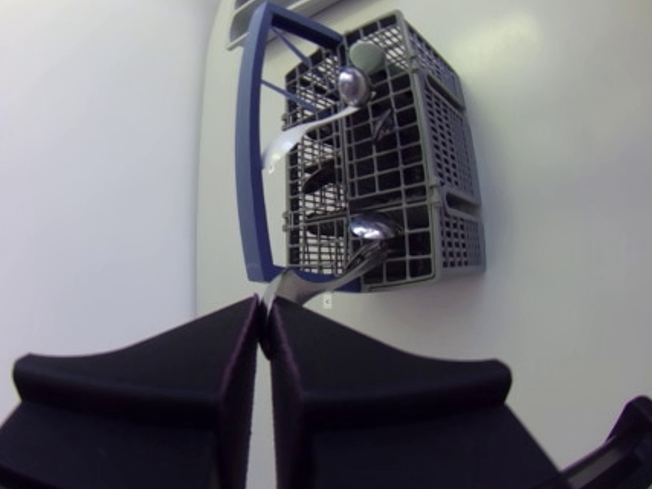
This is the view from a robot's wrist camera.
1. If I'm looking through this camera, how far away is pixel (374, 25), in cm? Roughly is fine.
25 cm
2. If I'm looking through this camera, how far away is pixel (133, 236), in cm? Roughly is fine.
62 cm
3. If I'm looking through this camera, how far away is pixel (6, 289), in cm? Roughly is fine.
41 cm
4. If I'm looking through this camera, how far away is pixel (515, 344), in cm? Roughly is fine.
27 cm
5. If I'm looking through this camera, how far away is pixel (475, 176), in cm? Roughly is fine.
30 cm
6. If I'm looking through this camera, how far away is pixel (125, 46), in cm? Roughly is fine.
62 cm
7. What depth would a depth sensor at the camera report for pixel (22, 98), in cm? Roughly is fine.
44 cm
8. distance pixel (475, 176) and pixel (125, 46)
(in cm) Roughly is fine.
79 cm
